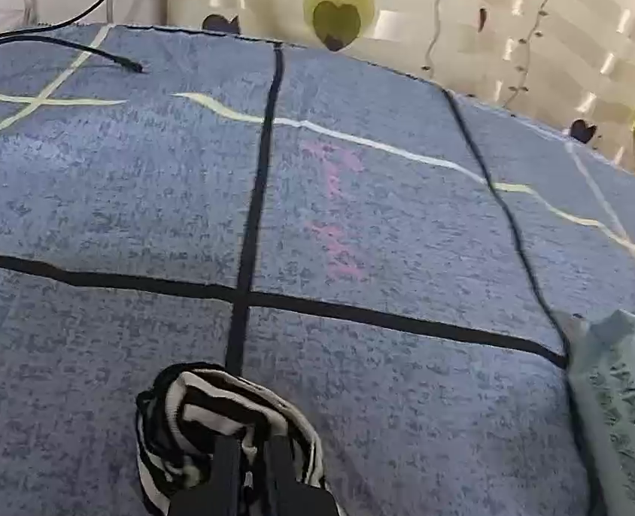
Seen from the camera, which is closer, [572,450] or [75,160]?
[572,450]

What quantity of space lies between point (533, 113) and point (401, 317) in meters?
0.48

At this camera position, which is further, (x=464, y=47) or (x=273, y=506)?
(x=464, y=47)

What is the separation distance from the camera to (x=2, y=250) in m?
0.17

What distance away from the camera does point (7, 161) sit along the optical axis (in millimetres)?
205

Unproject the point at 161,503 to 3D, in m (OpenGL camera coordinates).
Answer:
(-0.042, -0.067, -0.108)

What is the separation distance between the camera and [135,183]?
8.41 inches

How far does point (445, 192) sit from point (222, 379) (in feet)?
0.68

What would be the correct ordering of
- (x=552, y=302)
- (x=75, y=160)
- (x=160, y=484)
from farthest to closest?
(x=552, y=302)
(x=75, y=160)
(x=160, y=484)

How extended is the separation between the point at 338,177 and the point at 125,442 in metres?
0.19

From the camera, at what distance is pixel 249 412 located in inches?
4.93

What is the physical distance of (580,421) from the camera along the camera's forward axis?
18.5 centimetres

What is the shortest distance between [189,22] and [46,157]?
24.4 centimetres

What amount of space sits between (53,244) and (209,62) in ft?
0.73

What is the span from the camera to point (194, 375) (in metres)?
0.13

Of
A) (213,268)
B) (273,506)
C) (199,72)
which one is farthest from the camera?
(199,72)

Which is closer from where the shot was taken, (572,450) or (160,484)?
(160,484)

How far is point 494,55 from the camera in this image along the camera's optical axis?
1.635 ft

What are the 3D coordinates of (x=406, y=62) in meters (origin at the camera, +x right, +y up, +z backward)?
(0.094, 0.198, -0.435)

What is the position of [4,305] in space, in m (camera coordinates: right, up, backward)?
(-0.119, -0.014, -0.148)

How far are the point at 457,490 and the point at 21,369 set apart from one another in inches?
6.41

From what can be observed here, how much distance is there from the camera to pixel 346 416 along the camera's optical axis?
0.16 metres

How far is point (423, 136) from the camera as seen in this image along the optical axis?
34.0cm
